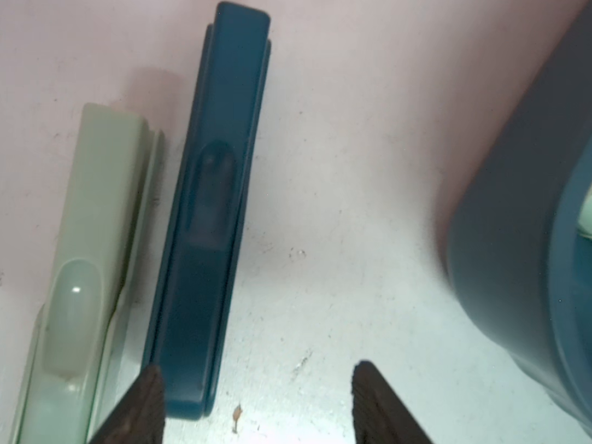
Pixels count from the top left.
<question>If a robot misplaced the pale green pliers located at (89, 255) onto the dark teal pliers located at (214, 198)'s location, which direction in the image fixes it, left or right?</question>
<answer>Left.</answer>
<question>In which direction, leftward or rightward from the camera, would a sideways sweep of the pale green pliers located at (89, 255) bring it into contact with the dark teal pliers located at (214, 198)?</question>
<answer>Rightward.</answer>
